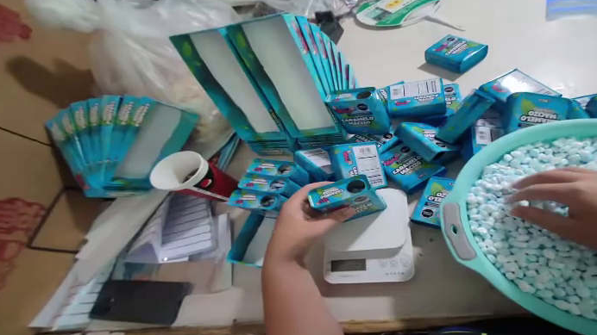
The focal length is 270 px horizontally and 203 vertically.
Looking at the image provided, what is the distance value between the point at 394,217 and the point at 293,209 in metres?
0.15

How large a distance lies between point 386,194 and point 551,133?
0.25 meters

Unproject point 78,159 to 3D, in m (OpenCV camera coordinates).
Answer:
(-0.371, -0.011, 0.630)

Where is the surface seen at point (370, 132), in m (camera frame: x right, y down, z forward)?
(0.128, -0.081, 0.480)

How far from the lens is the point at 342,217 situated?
0.34 meters

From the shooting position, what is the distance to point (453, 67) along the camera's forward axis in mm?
515

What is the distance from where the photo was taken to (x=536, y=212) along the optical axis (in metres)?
0.20

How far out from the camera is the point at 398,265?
34.0 cm

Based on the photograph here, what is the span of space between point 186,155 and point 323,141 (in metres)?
0.22

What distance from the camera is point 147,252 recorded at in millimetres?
493

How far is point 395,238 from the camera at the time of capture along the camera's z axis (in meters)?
0.36

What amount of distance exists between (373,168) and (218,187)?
0.872ft

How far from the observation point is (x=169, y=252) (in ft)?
1.79

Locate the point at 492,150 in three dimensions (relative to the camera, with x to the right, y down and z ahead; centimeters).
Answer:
(24.2, -3.3, 30.2)

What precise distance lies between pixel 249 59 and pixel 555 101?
437 mm

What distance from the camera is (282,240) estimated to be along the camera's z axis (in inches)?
13.23

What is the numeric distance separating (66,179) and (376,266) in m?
0.62

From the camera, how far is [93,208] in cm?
70.9
